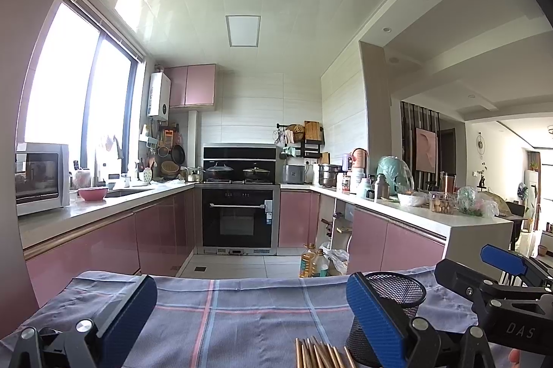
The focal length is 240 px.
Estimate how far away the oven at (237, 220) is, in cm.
262.3
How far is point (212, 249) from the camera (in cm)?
257.1
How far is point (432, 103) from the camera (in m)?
2.721
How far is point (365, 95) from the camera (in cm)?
167.4
